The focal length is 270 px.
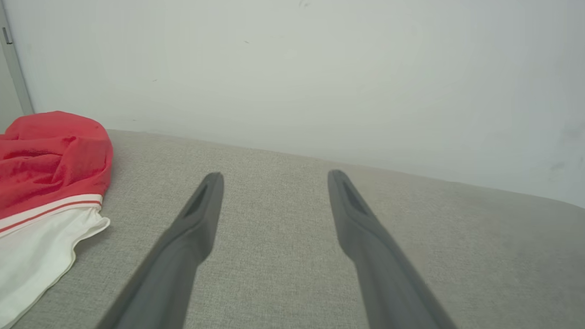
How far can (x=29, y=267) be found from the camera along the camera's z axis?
0.211m

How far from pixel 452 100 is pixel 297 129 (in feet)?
1.210

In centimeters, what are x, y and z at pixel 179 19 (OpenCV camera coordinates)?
(-24.0, -30.9, 54.1)

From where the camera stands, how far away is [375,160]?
696mm

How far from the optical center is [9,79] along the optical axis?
0.573 metres

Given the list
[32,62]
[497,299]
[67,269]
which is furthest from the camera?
[32,62]

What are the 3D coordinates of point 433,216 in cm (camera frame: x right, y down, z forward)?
(20.4, 7.5, 38.4)

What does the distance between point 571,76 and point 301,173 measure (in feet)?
2.240

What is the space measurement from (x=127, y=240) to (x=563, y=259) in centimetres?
55.3

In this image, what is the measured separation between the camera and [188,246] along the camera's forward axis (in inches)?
3.00

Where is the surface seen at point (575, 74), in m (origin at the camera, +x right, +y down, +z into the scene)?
(0.651, -0.206, 0.577)

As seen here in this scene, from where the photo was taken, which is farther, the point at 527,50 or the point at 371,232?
the point at 527,50

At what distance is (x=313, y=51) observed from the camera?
0.568 meters

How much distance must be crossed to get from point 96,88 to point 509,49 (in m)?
0.957

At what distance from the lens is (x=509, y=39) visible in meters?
0.547

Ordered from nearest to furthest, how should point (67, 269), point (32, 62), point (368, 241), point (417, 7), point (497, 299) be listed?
point (368, 241) → point (67, 269) → point (497, 299) → point (417, 7) → point (32, 62)

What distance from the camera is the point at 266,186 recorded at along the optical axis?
0.376 meters

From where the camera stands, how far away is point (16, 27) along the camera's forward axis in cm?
55.0

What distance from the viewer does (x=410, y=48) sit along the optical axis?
0.562 meters

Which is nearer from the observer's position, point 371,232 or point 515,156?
point 371,232

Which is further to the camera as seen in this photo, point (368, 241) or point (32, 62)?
point (32, 62)

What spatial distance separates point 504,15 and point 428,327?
2.348ft

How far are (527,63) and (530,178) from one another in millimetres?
329
